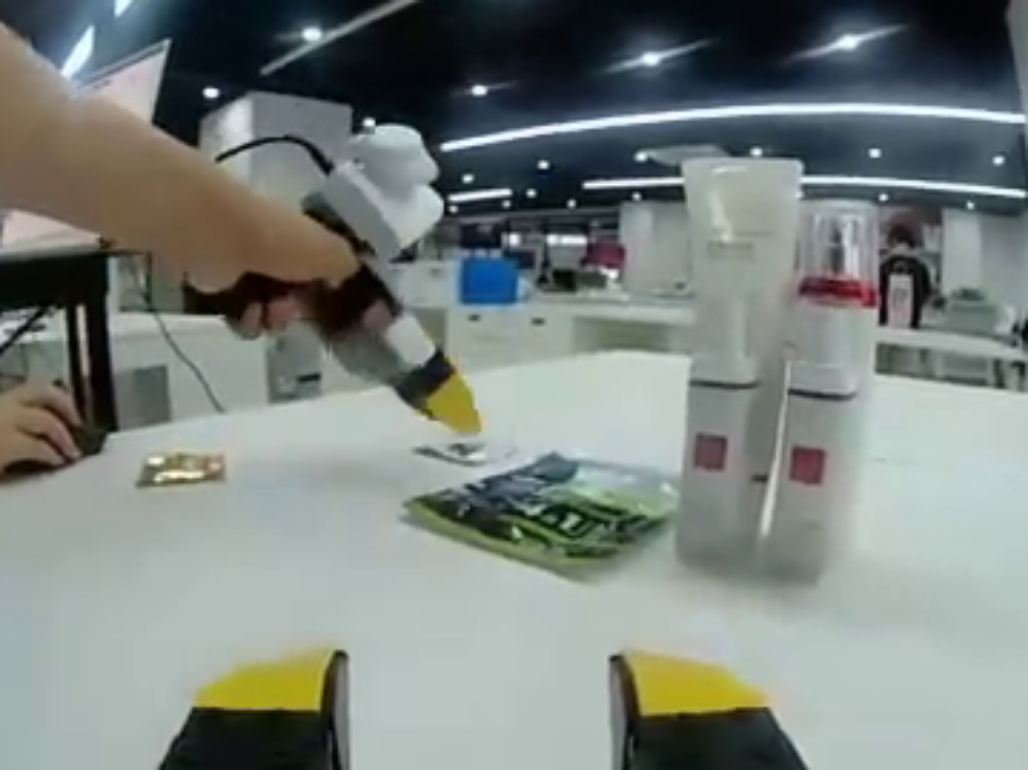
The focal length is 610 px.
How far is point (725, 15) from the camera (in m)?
3.11
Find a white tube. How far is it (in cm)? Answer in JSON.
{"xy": [743, 201], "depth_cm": 25.5}
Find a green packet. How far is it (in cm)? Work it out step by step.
Pixel: (559, 510)
Endpoints: (429, 495), (658, 528)
Size in the image = √((658 - 429)² + (528 - 495)²) = 231 px
Actual size ≈ 13.0 cm
Distance = focal length × actual size / size in the image = 610 × 13.0 / 231 = 34.3 cm
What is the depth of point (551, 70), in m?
4.37
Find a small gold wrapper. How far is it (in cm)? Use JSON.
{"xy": [170, 468], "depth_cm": 38.8}
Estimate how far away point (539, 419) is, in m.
0.56
